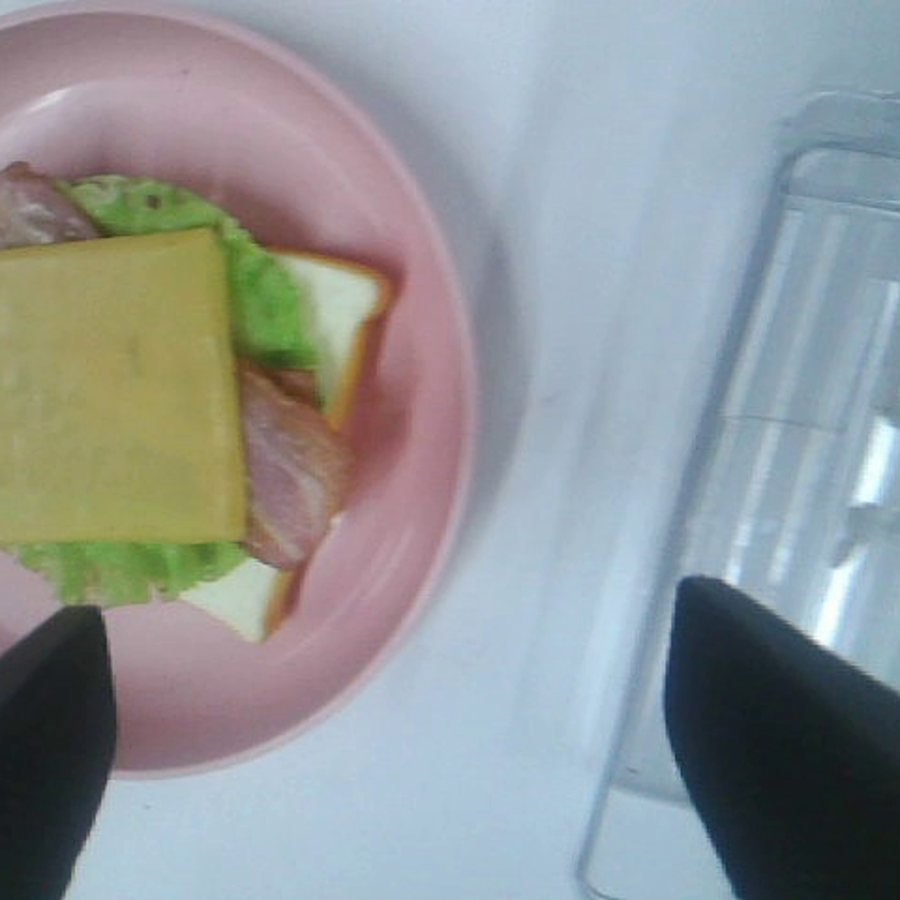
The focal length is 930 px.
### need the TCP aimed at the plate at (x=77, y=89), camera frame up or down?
Head up to aim at the plate.

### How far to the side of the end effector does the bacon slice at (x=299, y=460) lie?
Just about 0.016 m to the left.

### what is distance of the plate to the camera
That's 0.259 m.

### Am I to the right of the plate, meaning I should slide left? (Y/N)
Y

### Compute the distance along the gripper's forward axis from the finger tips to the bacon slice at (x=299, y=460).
0.115 m.

